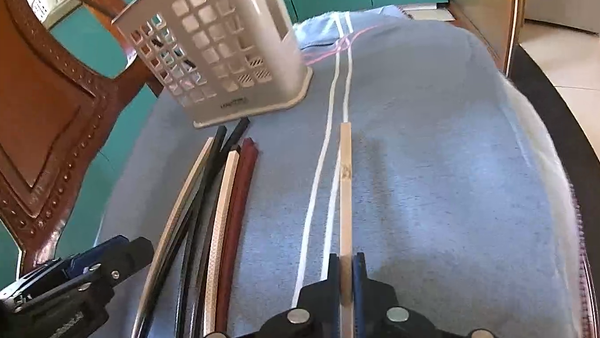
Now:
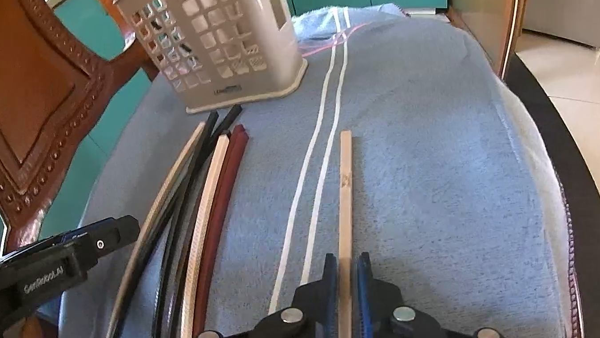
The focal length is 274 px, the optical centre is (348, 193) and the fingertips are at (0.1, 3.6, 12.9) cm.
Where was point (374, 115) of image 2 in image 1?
[383, 124]
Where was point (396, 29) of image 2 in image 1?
[399, 32]
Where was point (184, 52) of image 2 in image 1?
[188, 67]
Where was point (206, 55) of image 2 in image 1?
[210, 70]
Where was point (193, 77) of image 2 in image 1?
[199, 91]
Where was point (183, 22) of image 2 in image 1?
[183, 38]
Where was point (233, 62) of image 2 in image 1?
[237, 75]
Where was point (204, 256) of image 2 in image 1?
[222, 270]
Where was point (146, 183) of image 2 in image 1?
[159, 198]
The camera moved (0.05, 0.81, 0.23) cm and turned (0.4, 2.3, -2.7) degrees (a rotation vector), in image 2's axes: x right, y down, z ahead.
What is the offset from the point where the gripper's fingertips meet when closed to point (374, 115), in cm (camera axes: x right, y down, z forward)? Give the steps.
In image 1: (383, 124)
Lens distortion: small
With the camera's turn undone = (383, 124) rotated by (-0.4, -2.3, 2.7) degrees = (375, 128)
Parallax in y = 128 - 115 = 13 px
Pixels from centre = 128 - 193 = -65 px
Depth = (focal length × move down - pixels from centre × move ahead) / parallax = (274 × 0.81 - (-65) × 0.23) / 13 = (221.94 - (-14.95)) / 13 = 236.89 / 13 = 18.2 cm
Right of the camera = (x - centre x) × depth / focal length = (374 - 348) × 18.2 / 274 = 1.7 cm
Down from the camera = (y - centre y) × depth / focal length = (115 - 193) × 18.2 / 274 = -5.2 cm
Offset = (right, down, depth) - fingertips = (1.7, -5.2, 18.2) - (0.1, 3.6, 12.9) = (1.6, -8.8, 5.3) cm
Between the fingers? no
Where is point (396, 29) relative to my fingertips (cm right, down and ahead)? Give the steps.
In image 1: (399, 32)
Lens distortion: too large to triangulate
Depth by eye ≈ 21.4 cm
Right of the camera ≈ 4.4 cm
Down from the camera ≈ -14.9 cm
Offset = (right, down, depth) - fingertips = (4.4, -14.9, 21.4) - (0.1, 3.6, 12.9) = (4.3, -18.5, 8.5) cm
Between the fingers? no
